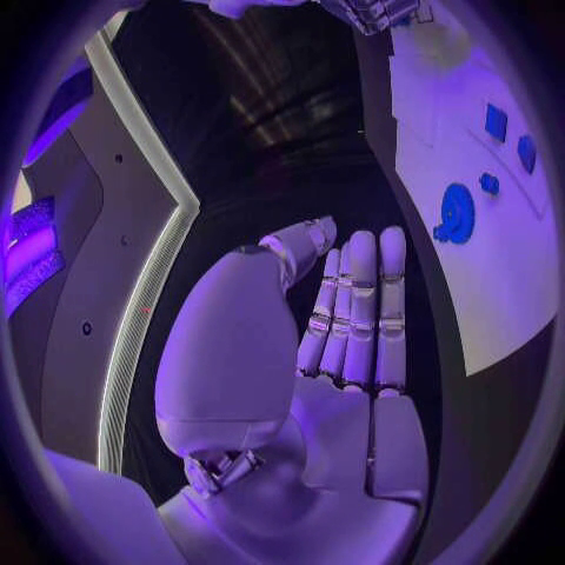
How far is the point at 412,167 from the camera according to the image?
0.227 m

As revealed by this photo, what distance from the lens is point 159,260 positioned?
1288 millimetres

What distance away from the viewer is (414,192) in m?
0.245

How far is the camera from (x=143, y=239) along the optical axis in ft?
3.768

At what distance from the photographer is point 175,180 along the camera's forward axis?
4.694 ft
